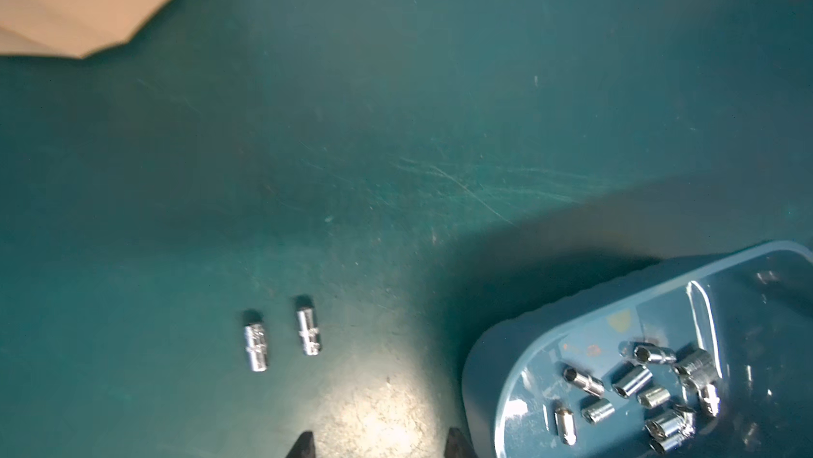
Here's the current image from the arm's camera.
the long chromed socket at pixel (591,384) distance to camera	0.234 m
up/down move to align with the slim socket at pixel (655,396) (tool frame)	down: 0.123 m
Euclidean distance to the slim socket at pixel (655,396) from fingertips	0.264 m
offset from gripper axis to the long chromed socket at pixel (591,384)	right: 0.151 m, then down: 0.106 m
